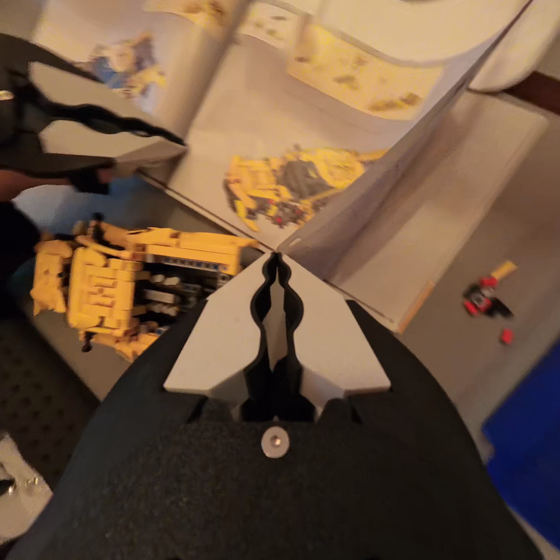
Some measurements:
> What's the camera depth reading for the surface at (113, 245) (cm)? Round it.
22 centimetres
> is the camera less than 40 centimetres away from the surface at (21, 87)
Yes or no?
yes
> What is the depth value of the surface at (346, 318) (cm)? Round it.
9 centimetres
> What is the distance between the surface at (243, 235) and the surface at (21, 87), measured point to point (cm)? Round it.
18 centimetres
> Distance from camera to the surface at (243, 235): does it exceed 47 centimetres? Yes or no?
no
